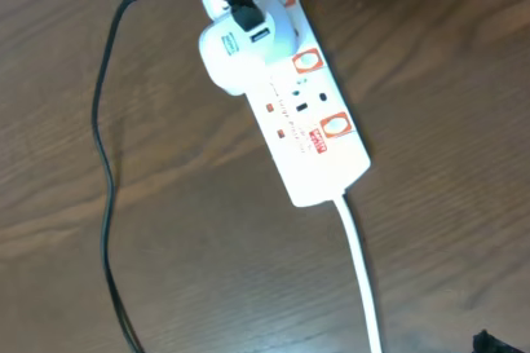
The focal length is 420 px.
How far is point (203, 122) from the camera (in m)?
0.365
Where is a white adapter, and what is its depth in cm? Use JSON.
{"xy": [265, 64], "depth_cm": 29.4}
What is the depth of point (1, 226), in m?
0.430
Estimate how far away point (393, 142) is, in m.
0.323
